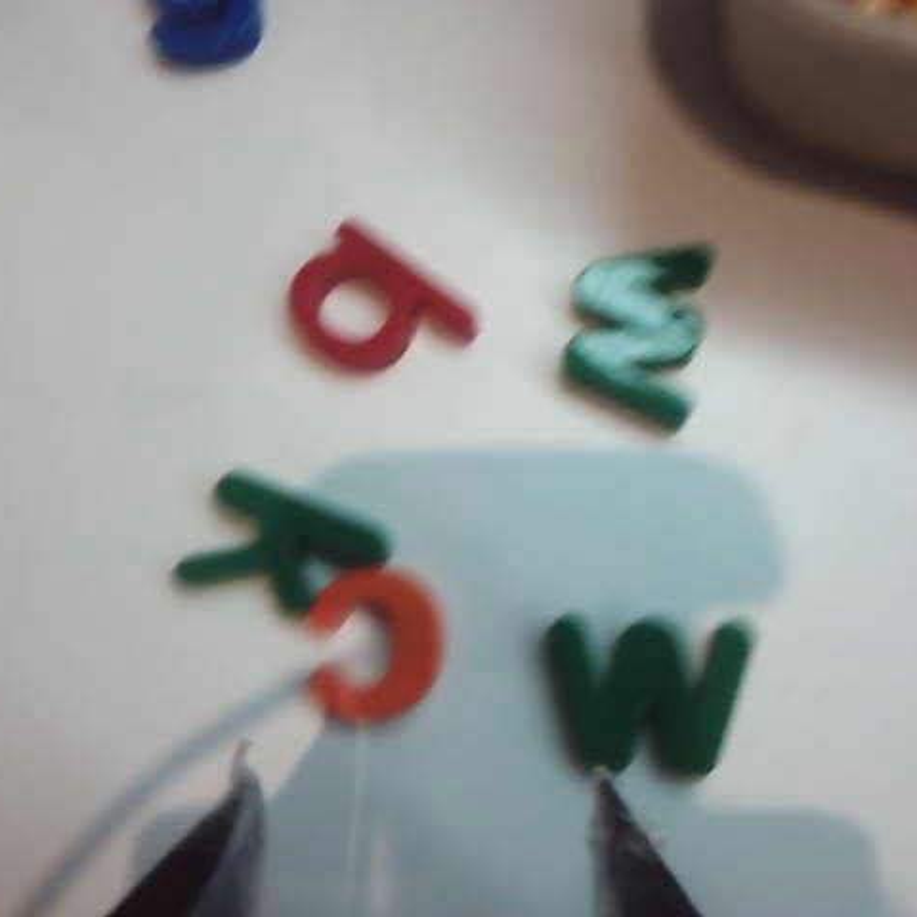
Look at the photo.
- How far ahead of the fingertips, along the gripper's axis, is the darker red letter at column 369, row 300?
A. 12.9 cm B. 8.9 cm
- B
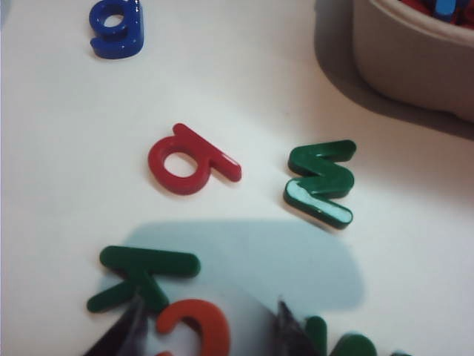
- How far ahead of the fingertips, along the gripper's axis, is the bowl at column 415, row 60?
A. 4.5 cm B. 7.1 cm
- A
